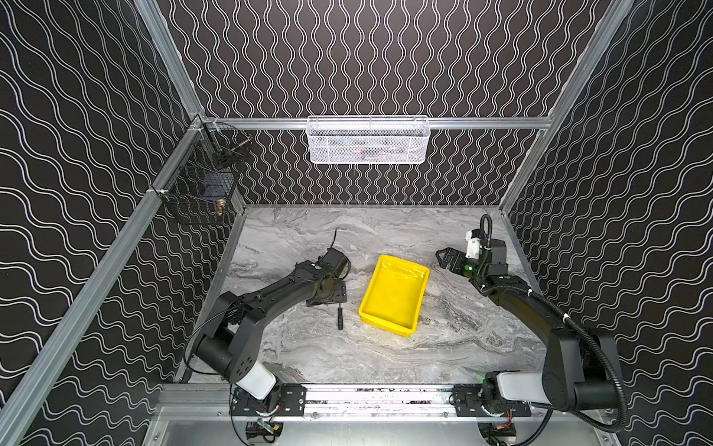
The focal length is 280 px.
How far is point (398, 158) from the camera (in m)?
0.923
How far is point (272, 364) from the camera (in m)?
0.825
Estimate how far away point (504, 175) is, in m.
1.144
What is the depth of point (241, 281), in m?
1.000
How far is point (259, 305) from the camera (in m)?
0.487
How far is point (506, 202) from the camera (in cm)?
121.4
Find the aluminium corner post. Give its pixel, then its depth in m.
(547, 137), 0.972 m
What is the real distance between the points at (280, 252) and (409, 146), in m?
0.614
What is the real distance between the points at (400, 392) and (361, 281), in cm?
36.8
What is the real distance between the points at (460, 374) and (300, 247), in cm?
69.6
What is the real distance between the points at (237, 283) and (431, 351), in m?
0.696
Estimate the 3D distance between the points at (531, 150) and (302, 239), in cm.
94.2
